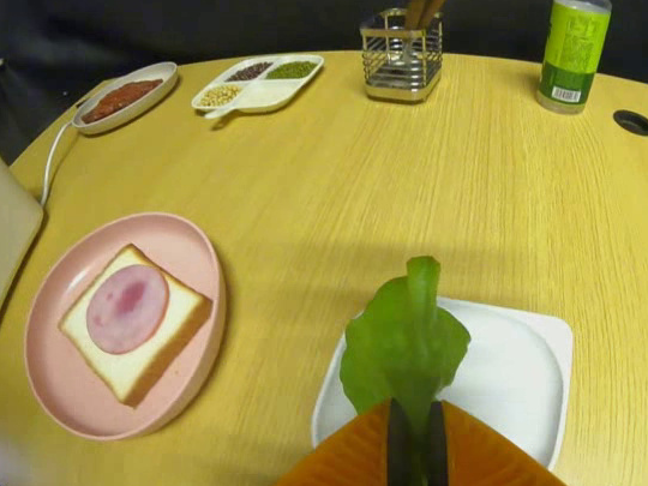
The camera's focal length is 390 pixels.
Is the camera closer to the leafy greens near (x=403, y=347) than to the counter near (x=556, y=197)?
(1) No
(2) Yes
2
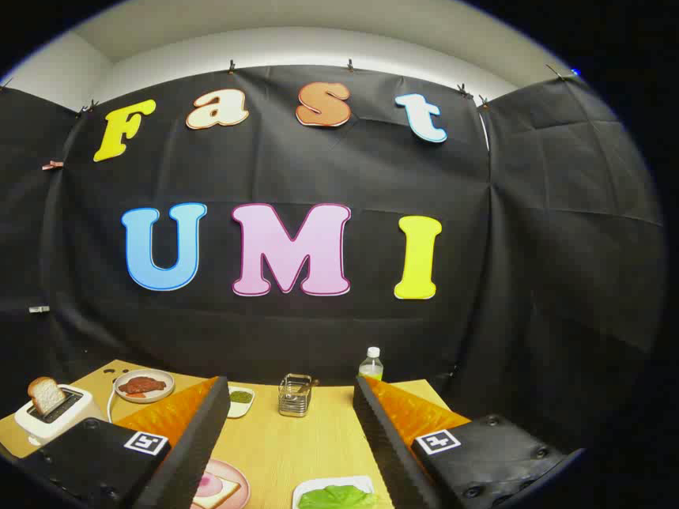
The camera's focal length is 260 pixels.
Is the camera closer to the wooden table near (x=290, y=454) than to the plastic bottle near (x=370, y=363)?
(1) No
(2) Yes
2
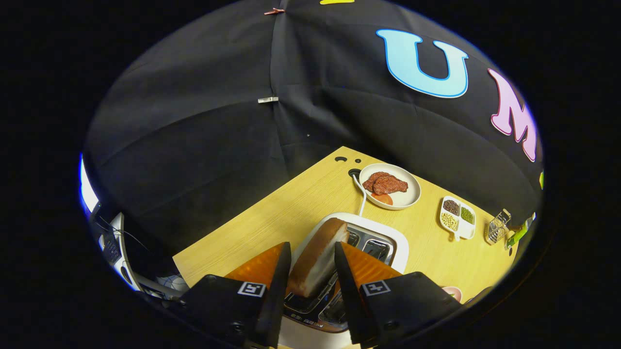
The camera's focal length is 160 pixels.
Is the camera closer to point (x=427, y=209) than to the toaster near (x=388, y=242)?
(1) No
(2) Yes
1
